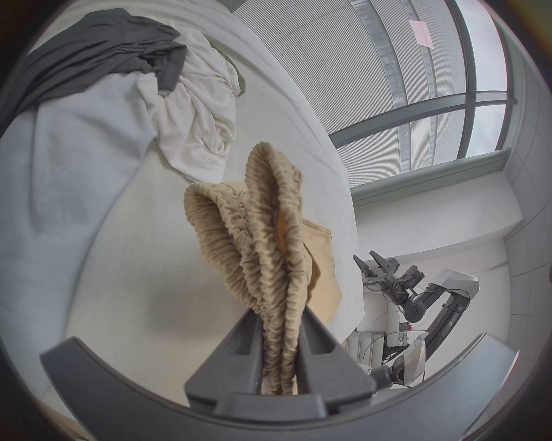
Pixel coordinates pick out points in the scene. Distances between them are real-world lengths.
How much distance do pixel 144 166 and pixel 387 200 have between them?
228.7cm

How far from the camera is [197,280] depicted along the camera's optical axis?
14.7cm

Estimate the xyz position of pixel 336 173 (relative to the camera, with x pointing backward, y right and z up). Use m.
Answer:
(-0.886, 0.391, 0.305)

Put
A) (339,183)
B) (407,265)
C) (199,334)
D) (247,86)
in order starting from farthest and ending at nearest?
(407,265), (339,183), (247,86), (199,334)

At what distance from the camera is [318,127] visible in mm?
881

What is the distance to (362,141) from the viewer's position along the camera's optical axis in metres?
1.205

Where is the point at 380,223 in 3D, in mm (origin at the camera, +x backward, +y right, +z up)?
(-1719, 1390, -37)

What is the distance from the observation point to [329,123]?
1179 mm

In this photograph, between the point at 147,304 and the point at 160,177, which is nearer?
the point at 147,304

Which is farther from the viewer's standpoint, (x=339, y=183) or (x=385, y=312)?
(x=385, y=312)

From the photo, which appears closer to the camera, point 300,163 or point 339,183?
point 300,163

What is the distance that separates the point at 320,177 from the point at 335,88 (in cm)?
97.1

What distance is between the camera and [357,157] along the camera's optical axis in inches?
54.66

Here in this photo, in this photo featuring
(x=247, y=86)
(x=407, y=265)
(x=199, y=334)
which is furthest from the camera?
(x=407, y=265)

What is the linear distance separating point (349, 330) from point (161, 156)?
874 millimetres

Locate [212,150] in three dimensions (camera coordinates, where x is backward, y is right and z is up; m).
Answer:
(-0.179, -0.083, 0.095)

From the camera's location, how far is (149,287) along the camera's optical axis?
0.106 metres

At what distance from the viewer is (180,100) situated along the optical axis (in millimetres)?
124

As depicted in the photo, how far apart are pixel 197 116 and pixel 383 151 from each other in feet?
5.712

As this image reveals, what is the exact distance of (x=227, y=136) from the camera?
194mm

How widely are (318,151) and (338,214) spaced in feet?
1.030

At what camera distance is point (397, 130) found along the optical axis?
100.0 centimetres

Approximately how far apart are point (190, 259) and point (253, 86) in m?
0.445
